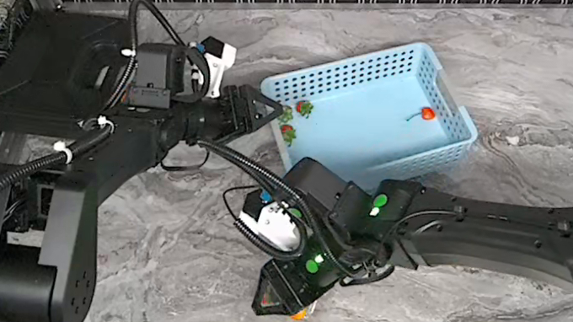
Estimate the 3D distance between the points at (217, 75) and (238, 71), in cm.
27.1
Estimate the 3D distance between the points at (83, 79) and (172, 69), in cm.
33.7
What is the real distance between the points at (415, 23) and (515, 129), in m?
0.28
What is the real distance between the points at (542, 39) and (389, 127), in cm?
35.3
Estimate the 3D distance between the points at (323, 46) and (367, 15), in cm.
12.1
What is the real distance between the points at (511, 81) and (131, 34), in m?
0.67
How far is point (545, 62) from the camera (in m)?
1.15
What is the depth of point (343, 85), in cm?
107.8
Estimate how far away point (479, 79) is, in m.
1.11
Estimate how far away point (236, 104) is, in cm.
83.1
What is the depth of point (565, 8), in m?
1.24
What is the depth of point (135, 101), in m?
0.77
